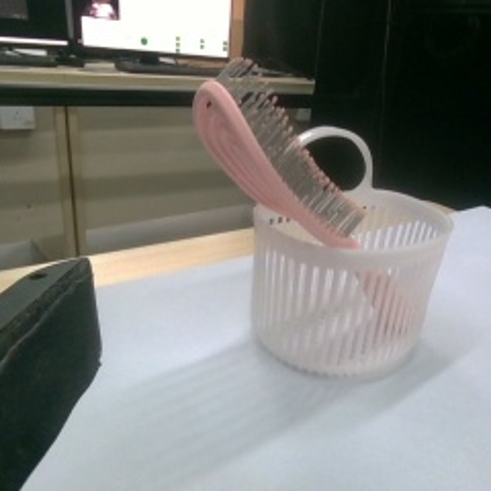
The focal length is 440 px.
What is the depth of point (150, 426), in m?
0.234
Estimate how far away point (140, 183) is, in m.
1.532
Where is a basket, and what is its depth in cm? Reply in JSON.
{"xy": [340, 299], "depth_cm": 25.1}
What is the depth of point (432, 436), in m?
0.246
